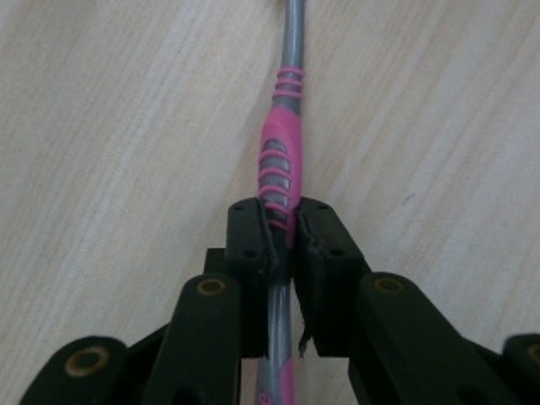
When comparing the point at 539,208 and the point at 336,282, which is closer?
the point at 336,282

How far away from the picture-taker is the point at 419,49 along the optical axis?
0.112 m

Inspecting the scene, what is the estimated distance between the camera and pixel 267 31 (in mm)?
108

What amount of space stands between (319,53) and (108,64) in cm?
6.3

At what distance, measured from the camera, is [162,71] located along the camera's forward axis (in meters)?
0.106

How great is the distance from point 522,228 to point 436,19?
0.069 meters

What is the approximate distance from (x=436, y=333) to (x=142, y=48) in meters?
0.103

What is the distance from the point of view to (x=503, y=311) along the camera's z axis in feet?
0.380

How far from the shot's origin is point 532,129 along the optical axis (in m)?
0.115

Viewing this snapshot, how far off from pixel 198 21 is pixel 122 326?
95 mm

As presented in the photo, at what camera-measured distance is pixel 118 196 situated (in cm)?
10.7

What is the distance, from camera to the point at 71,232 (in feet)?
0.347

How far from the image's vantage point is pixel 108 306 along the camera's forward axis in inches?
4.23

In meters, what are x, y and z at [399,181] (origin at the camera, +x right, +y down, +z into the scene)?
(0.039, -0.006, 0.113)

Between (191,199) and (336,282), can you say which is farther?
(191,199)

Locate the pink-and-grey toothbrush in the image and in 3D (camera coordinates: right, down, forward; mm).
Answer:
[280, 161], at (2, -10, 88)

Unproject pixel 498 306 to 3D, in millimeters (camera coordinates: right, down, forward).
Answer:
(70, 32, 116)

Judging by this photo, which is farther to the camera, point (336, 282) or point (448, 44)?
point (448, 44)
